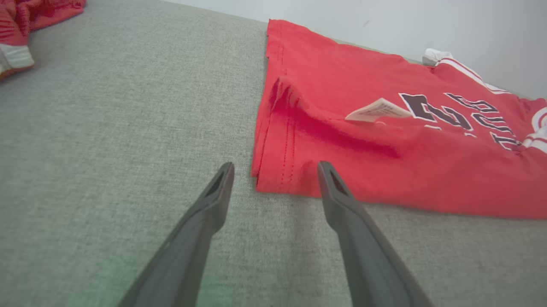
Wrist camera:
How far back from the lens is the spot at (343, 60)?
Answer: It's 0.248 m away.
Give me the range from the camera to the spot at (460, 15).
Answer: Maybe 0.445 m.
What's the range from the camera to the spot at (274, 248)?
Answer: The depth is 0.108 m.
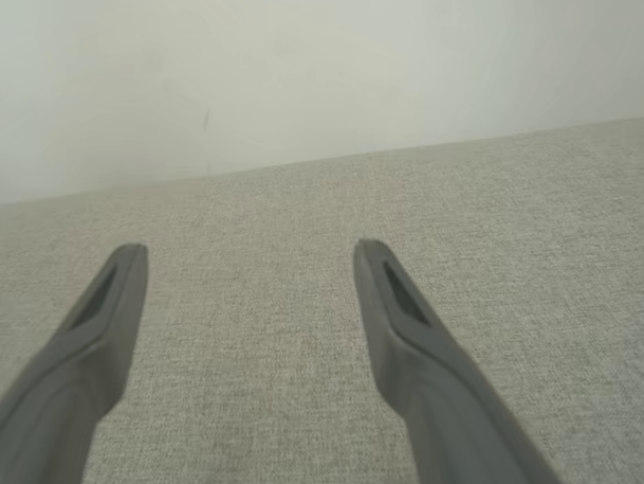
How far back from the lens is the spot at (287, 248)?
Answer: It's 0.260 m away.
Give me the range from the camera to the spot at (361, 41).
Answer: Maybe 0.490 m.
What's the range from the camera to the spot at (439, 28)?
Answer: The depth is 0.486 m.
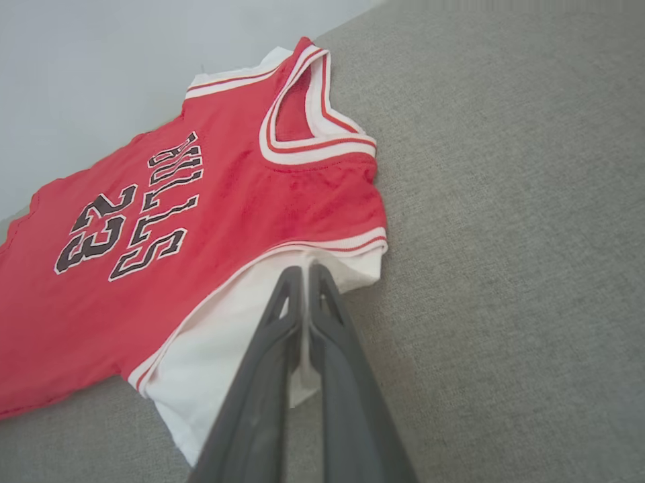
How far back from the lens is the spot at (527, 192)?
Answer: It's 0.172 m away.
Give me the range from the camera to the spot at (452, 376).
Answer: Maybe 0.143 m.
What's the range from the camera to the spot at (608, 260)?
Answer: The depth is 0.143 m.
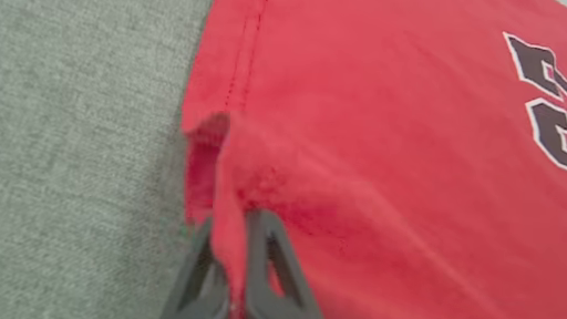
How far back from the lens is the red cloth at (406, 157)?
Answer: It's 0.190 m away.
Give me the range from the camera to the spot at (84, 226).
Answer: Maybe 0.123 m.
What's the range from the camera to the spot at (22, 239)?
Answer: The depth is 0.114 m.
